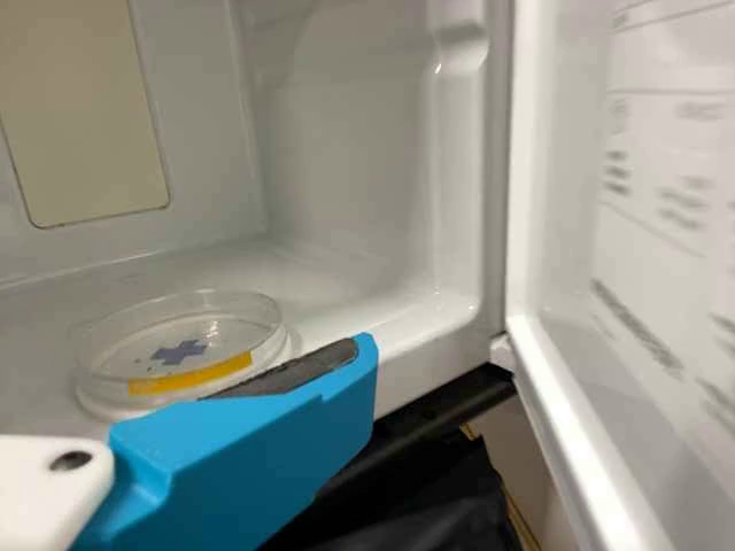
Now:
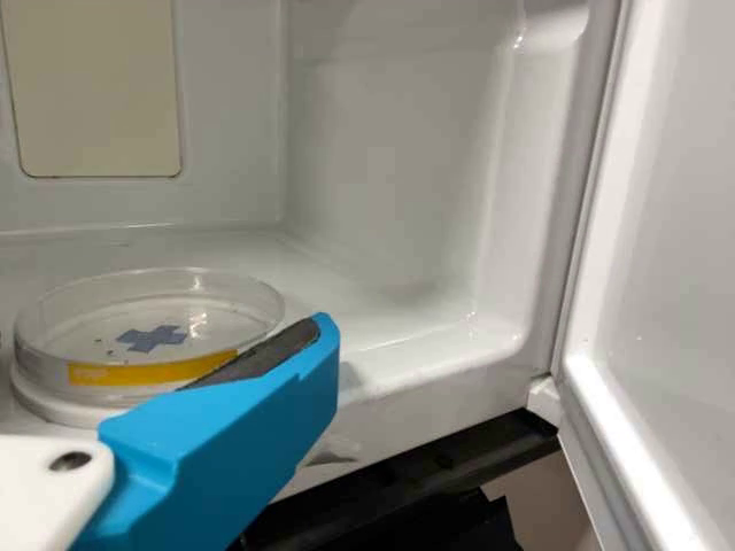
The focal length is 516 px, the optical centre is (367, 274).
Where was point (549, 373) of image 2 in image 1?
[504, 331]
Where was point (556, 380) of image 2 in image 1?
[508, 337]
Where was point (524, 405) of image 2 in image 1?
[487, 360]
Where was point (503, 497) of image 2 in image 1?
[481, 436]
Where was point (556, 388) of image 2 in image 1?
[509, 343]
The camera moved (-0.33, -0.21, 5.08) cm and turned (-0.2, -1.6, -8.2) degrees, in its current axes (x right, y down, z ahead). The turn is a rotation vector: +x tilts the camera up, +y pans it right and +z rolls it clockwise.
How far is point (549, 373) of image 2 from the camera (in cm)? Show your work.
Match in image 1: (504, 331)
Lens distortion: small
With the camera's turn undone = (504, 331) rotated by (0.2, 1.6, 8.2) degrees = (510, 350)
Disparity in x = 510 - 549 = -39 px
Pixels from centre = 510 - 367 = 143 px
Depth = (focal length * move right - pixels from centre * move ahead) / disparity = (516 * (-0.33) - 143 * 5.08) / (-39) = (-170.28 - 726.44) / (-39) = -896.72 / (-39) = 23.0 cm
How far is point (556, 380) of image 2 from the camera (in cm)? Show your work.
Match in image 1: (508, 337)
Lens distortion: small
With the camera's turn undone = (508, 337) rotated by (0.2, 1.6, 8.2) degrees = (513, 356)
Disparity in x = 513 - 556 = -43 px
Pixels from centre = 513 - 367 = 146 px
Depth = (focal length * move right - pixels from centre * move ahead) / disparity = (516 * (-0.33) - 146 * 5.08) / (-43) = (-170.28 - 741.68) / (-43) = -911.96 / (-43) = 21.2 cm
